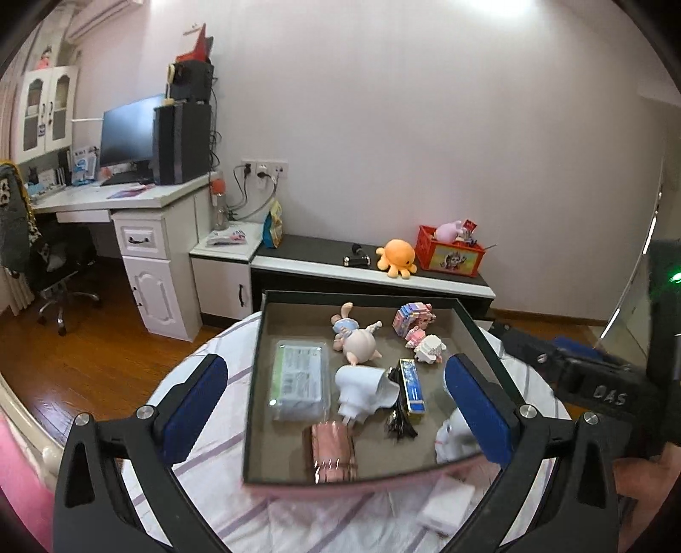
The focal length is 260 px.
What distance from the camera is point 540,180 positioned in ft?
3.783

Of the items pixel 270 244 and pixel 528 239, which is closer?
pixel 270 244

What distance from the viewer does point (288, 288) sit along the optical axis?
1149 millimetres

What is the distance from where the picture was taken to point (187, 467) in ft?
0.544

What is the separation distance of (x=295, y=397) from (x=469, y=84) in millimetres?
1524

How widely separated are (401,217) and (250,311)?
0.913 m

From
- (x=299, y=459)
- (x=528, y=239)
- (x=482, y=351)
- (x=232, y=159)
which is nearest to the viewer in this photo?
(x=299, y=459)

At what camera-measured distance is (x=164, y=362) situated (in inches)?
40.09

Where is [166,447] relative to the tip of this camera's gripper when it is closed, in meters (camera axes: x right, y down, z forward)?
(-0.049, 0.014, -0.077)

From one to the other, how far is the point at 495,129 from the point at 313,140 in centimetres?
99.2

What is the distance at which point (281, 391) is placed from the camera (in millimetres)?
230

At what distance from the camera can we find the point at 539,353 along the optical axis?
113 mm

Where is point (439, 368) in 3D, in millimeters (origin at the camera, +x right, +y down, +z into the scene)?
(141, 118, 317)

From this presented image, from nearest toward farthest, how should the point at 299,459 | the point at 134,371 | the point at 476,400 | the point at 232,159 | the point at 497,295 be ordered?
the point at 476,400, the point at 299,459, the point at 134,371, the point at 232,159, the point at 497,295

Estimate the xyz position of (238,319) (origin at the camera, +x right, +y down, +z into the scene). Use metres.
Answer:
(-0.478, 0.197, 1.249)

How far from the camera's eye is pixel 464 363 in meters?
0.095

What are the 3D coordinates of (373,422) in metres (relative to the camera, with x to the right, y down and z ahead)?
(0.040, 0.148, 0.242)

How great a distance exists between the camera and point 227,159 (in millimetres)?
1201

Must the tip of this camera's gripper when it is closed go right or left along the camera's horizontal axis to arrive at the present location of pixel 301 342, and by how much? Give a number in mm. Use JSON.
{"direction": "left", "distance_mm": 37}

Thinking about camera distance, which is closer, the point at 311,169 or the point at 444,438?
the point at 444,438

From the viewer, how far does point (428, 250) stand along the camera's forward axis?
3.999 ft

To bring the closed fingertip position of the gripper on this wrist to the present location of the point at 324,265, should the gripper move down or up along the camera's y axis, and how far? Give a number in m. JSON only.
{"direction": "up", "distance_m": 0.100}

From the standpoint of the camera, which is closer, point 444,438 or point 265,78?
point 444,438

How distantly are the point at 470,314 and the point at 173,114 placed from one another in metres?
1.655

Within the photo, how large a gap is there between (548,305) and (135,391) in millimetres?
2782

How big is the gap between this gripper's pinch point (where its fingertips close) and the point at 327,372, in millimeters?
140

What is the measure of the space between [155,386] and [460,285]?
1.500 meters
